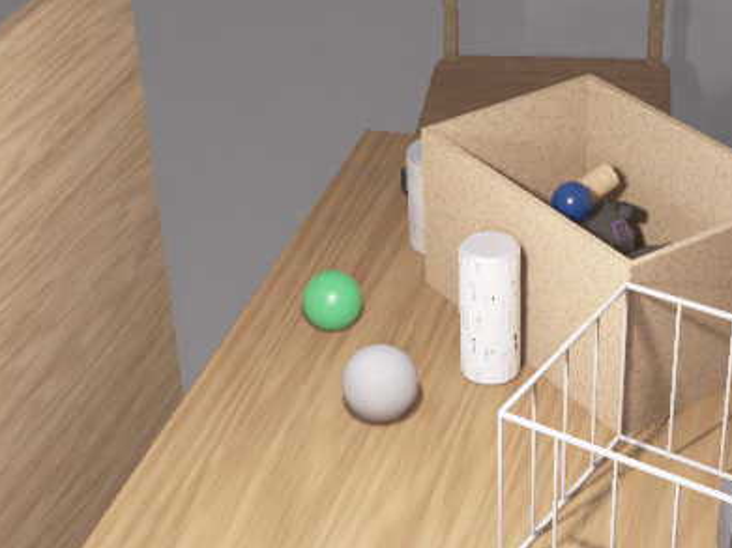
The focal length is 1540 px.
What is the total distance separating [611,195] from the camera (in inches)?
60.87

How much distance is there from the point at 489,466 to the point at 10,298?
0.624 metres

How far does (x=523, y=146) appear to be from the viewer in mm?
1508

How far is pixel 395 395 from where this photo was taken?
1.305 meters

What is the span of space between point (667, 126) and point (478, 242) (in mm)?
237

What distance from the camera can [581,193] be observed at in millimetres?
1438

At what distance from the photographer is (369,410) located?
131.1 centimetres

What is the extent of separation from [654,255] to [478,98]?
1580 mm

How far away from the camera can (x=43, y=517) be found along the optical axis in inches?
70.72

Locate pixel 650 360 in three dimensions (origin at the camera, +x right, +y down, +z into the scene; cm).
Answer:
(23.6, 7.1, 128.5)

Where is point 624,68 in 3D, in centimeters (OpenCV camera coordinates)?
(48.1, -38.3, 286.1)

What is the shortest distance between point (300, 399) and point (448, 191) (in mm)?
239

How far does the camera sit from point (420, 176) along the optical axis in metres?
1.516

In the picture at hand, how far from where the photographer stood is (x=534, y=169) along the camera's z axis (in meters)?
1.530

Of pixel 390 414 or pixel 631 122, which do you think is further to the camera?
pixel 631 122
